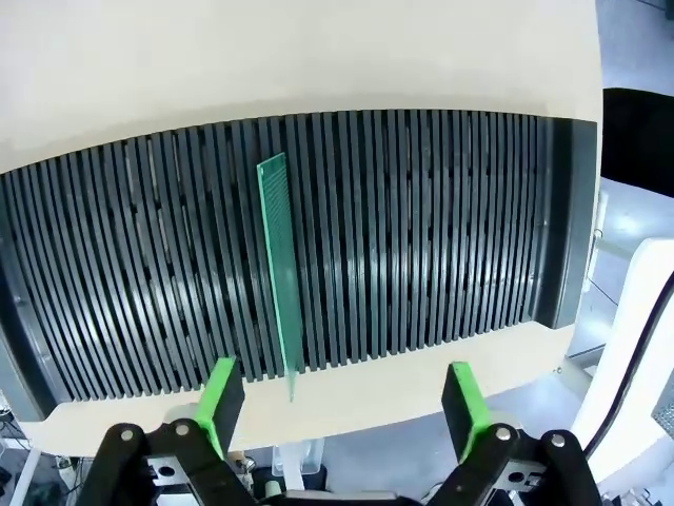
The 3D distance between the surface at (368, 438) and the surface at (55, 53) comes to 67.9 in.
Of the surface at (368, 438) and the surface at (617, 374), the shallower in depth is the surface at (617, 374).
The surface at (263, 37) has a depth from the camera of 8.2 in.
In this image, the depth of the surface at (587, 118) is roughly 11.2 in.
